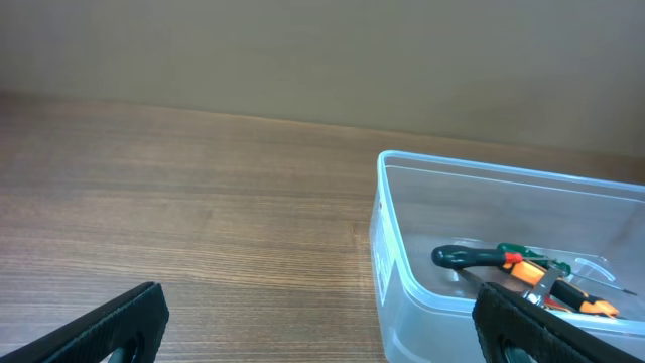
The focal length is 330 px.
[request] Determine whether the spot at (439,260) or the spot at (56,167) is closer to the camera.
[reply] The spot at (439,260)
[request] So how far away from us is the spot at (492,26) in this picture? Round it.
[reply] 53 centimeters
[request] How far from the camera would you say the spot at (275,113) is? Round it.
[reply] 60 centimeters
[request] How far are the spot at (492,26) and the spot at (56,167) from each other? Round it.
[reply] 66 centimeters
[request] Identify whichever of the spot at (276,323) and the spot at (470,101) lies farther from the camera.
[reply] The spot at (470,101)
[request] Between the spot at (275,113) and the spot at (439,260), how far is it? Round it.
[reply] 40 centimeters
[request] From where this photo was taken, how far away is the spot at (457,91)? Round it.
[reply] 59 centimeters
